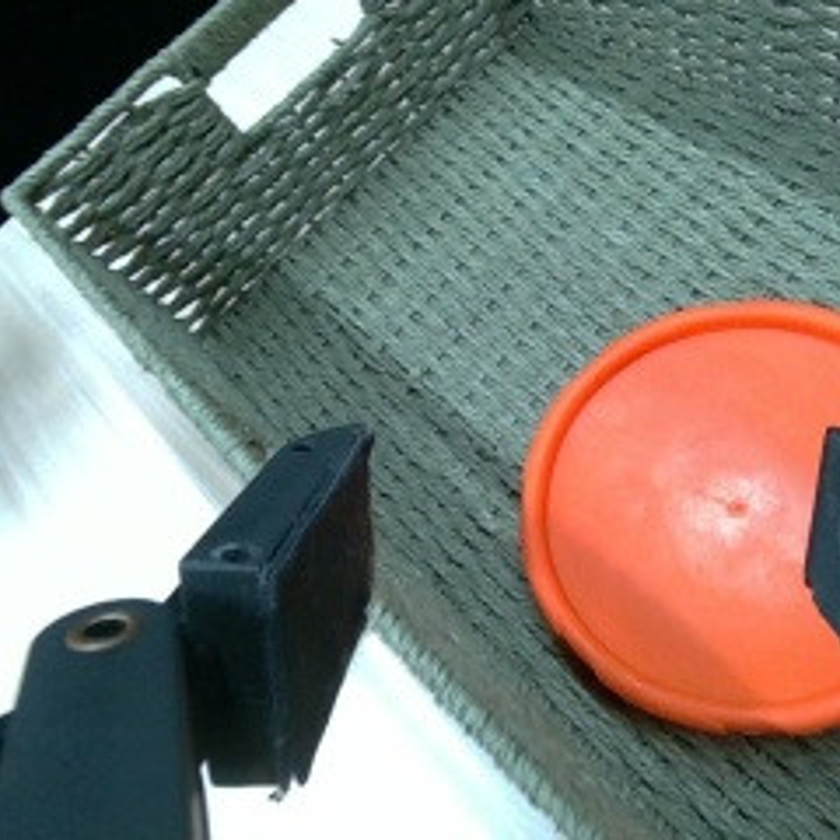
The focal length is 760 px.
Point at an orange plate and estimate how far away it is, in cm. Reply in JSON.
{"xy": [673, 456], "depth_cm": 26.9}
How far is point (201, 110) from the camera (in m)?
0.321
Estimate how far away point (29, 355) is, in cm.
44.2
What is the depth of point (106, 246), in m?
0.328
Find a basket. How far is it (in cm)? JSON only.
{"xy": [547, 169], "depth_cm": 36.6}
